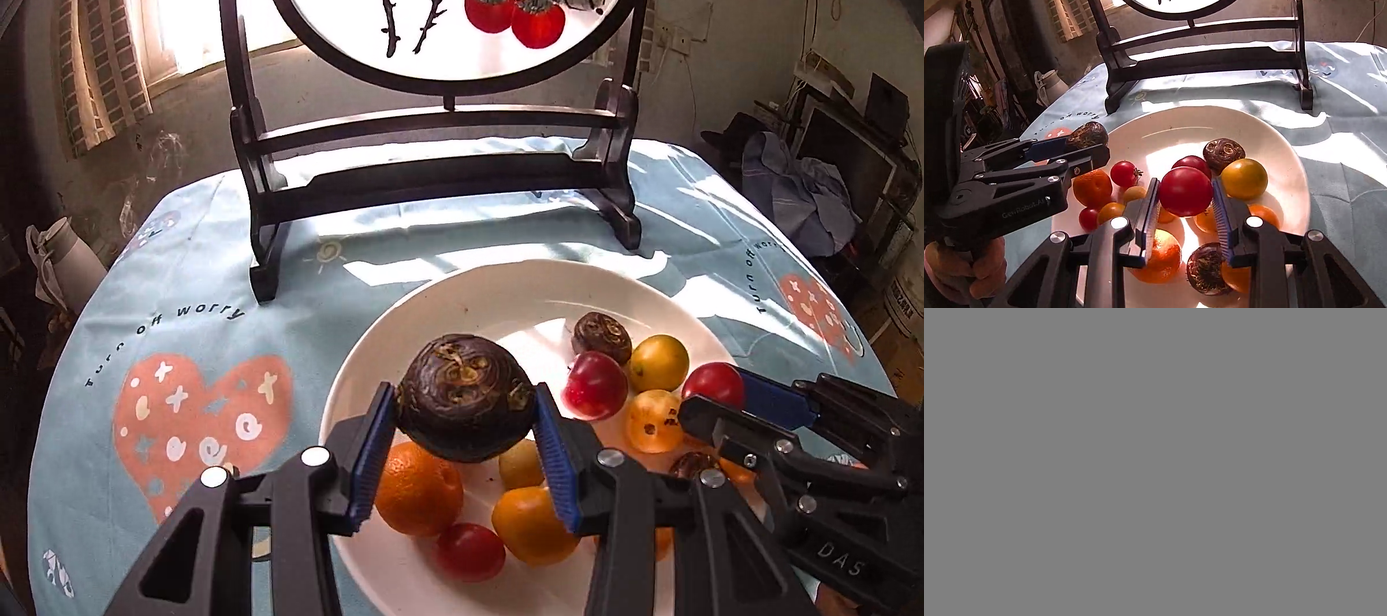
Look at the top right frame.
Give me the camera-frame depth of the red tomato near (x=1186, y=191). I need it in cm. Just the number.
10.5
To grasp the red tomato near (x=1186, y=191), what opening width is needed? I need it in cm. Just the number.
3.0
